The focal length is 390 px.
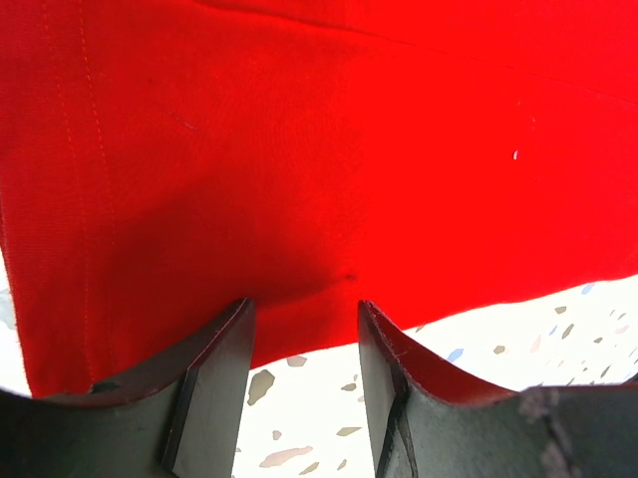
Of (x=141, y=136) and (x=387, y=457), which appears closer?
(x=387, y=457)

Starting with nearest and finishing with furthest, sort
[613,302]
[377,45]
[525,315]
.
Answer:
[377,45], [525,315], [613,302]

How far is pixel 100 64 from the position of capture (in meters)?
0.094

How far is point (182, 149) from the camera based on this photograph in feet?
0.363

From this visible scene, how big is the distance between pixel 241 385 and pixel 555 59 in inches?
7.19

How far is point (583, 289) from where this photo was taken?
0.288 m

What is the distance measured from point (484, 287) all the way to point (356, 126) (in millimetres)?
131

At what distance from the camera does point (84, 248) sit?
0.356 ft

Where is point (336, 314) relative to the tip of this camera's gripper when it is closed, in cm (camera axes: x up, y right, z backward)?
(-0.7, 1.3, -2.1)

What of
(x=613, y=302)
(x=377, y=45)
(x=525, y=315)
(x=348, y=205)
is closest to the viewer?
(x=377, y=45)

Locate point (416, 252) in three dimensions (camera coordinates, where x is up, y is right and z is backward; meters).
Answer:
(-0.005, 0.041, -0.177)

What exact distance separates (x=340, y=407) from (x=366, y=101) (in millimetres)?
159

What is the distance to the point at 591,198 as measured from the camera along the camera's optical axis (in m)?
0.224

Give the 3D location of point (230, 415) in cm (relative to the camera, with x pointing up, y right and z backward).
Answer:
(-4.9, -2.6, -10.8)

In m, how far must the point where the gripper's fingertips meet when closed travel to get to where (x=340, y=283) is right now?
0.022

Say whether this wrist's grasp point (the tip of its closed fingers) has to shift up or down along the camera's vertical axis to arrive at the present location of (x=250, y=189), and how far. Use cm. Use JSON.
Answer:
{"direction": "up", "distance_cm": 4.1}

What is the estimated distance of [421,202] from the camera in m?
0.165

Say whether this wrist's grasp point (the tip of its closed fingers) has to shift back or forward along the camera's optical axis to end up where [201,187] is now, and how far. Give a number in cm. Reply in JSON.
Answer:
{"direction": "back", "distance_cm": 3.0}

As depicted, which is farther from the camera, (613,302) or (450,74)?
(613,302)

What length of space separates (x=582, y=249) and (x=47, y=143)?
11.01 inches

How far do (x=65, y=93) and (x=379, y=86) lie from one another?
9.2 centimetres

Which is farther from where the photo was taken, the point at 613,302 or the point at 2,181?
the point at 613,302

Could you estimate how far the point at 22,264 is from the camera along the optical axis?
101 millimetres

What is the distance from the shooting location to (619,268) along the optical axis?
28.5 cm

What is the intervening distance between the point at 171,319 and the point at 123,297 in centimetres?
1.8

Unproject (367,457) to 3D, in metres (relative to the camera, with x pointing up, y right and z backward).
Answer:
(-0.139, 0.027, -0.249)

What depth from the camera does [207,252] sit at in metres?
0.129
